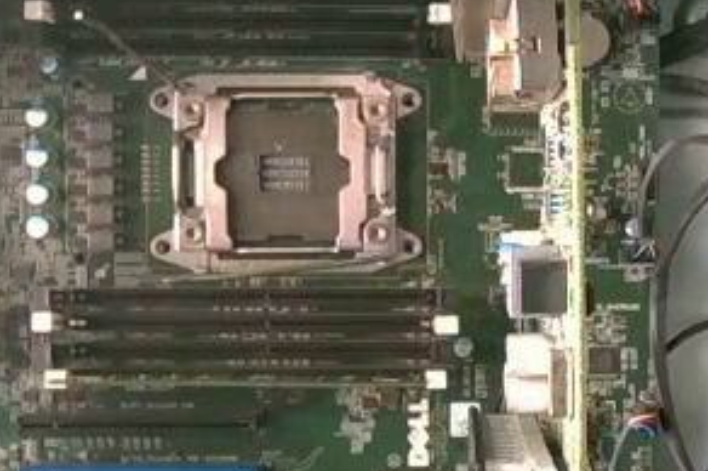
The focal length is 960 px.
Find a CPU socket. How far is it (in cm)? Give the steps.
Pixel: (282, 156)
Opposite edges: (175, 174), (394, 174)
Size in the image = 394 - 175 = 219 px
Actual size ≈ 8.3 cm
Distance = focal length × actual size / size in the image = 960 × 8.3 / 219 = 36.4 cm
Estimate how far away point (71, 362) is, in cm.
35.7
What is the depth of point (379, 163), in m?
0.363
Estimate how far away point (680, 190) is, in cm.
38.0
